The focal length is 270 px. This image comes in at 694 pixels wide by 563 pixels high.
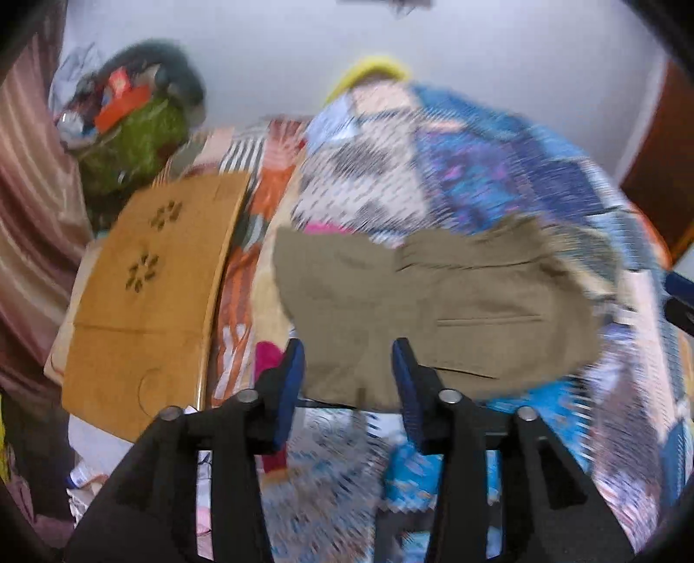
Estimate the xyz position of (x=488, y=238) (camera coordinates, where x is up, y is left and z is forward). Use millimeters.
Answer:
(44, -152, 259)

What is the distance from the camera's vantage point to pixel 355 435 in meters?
0.204

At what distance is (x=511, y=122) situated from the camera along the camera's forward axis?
1.488 ft

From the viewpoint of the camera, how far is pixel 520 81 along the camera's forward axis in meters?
0.879

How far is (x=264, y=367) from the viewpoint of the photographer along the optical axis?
231 mm

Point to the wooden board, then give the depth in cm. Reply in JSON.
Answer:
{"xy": [161, 277], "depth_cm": 32.9}

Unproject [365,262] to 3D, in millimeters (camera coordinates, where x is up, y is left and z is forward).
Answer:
(16, -16, 263)

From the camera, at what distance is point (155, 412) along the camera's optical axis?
0.745ft

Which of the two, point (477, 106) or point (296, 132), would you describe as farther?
point (296, 132)

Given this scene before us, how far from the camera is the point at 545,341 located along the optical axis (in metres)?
0.188

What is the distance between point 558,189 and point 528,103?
3.849ft

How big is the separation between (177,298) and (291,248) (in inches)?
7.70

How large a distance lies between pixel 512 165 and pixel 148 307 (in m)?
0.661

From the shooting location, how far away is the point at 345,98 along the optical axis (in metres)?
0.481

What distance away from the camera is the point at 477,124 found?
1.414ft

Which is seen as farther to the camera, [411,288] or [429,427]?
[411,288]

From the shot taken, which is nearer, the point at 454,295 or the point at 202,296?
the point at 454,295

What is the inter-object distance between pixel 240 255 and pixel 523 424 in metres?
0.421
